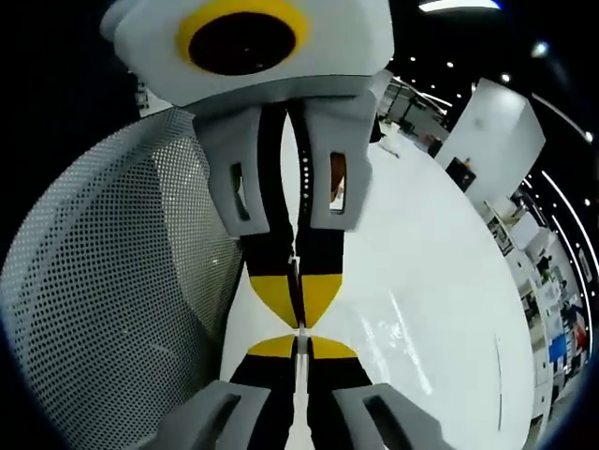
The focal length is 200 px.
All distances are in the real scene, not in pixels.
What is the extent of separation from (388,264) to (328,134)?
0.266m

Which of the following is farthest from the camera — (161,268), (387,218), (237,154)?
(387,218)

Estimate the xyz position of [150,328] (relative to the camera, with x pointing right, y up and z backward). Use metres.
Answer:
(-0.112, -0.066, -0.104)

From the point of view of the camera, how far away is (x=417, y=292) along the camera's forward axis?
0.268m

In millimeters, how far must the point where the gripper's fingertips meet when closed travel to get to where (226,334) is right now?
95

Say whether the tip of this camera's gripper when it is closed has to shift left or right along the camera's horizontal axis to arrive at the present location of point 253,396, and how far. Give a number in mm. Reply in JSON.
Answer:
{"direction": "left", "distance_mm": 26}

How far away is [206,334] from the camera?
6.30 inches

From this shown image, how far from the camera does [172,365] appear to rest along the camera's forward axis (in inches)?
4.43

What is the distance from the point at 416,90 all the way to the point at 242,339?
5.787 metres

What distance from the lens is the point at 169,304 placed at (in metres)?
0.131

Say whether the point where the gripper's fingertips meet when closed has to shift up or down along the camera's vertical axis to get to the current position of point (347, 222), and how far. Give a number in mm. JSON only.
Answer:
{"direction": "up", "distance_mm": 63}

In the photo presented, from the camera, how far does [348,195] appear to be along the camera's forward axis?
78mm

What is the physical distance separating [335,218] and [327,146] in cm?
3.1

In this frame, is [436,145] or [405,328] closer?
[405,328]

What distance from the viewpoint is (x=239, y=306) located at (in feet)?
0.604

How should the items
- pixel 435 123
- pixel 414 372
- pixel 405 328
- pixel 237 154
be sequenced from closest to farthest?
pixel 237 154 → pixel 414 372 → pixel 405 328 → pixel 435 123

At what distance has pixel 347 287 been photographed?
239 mm

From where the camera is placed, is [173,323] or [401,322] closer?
[173,323]

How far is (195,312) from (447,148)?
3187mm

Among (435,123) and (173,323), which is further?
(435,123)

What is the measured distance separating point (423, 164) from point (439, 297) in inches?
36.70

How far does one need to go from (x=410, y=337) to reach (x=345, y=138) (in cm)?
26.0

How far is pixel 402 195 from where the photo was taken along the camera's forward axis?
476 mm

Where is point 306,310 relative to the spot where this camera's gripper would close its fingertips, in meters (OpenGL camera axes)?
(-0.008, 0.016, 0.022)

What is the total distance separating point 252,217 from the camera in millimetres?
89

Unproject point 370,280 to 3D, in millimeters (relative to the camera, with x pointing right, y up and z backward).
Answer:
(96, -56, -256)

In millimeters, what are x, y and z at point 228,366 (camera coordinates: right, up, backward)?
(-65, -114, -143)
